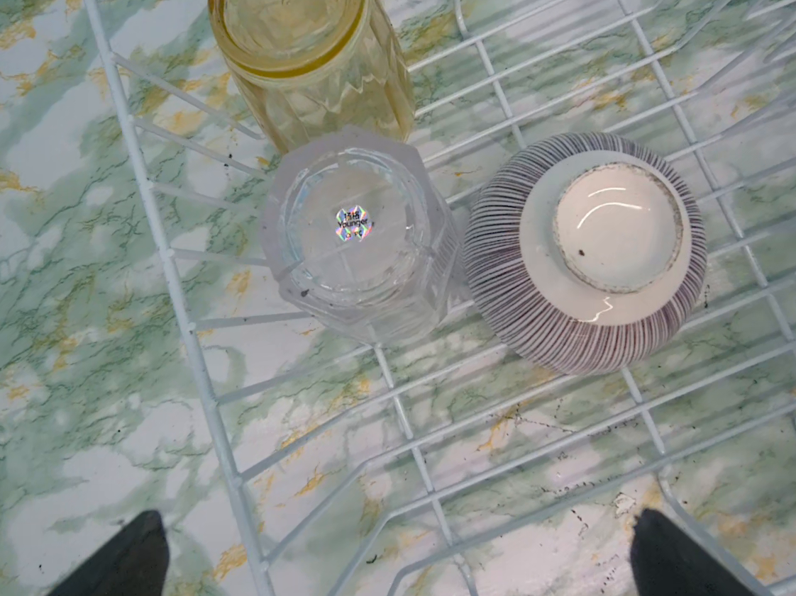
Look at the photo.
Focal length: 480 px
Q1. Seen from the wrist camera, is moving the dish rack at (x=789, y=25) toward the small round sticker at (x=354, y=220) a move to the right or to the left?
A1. left

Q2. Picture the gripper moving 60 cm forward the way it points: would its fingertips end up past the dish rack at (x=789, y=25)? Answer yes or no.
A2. yes

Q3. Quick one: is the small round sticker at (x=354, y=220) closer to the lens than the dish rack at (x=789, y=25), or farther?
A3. closer

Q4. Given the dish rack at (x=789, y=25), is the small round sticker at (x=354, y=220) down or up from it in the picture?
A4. down

